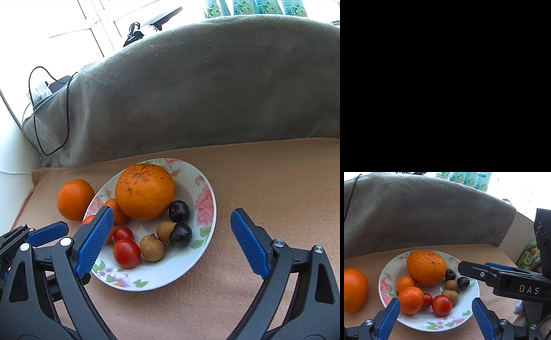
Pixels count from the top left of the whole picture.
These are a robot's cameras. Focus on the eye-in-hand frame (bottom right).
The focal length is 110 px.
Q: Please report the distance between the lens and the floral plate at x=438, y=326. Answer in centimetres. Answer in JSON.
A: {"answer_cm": 13.1}
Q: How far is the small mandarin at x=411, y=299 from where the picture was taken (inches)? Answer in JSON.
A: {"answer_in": 5.1}
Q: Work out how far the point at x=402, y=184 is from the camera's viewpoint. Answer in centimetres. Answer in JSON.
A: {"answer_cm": 17.2}
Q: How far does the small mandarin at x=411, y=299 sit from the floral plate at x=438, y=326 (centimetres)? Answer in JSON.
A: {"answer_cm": 5.2}
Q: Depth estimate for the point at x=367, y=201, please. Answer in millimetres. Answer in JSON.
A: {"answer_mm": 156}
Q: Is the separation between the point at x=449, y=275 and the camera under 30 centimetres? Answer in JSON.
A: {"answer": true}
